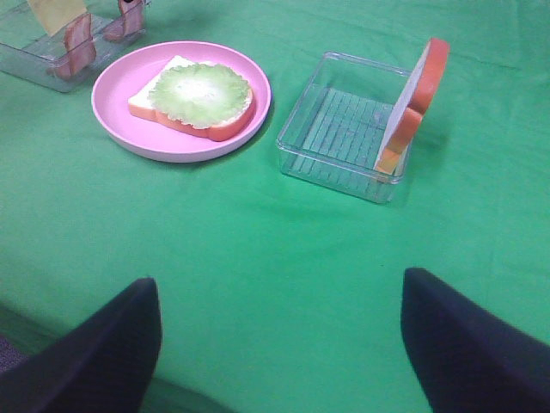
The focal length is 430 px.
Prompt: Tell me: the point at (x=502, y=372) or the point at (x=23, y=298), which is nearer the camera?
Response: The point at (x=502, y=372)

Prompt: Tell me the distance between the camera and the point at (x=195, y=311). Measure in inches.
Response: 14.3 in

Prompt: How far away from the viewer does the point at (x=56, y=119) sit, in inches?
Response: 19.9 in

